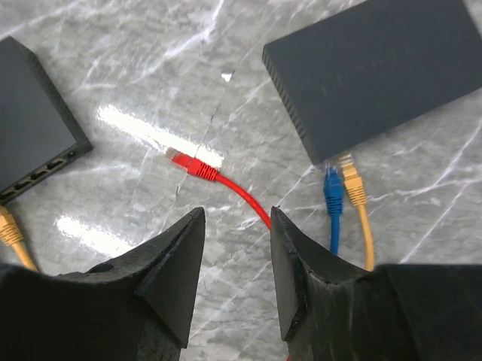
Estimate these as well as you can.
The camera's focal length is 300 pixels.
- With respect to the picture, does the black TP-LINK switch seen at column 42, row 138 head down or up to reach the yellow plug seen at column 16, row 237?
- down
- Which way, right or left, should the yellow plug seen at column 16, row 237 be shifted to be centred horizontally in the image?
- right
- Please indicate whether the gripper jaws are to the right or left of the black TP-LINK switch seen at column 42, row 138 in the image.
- right
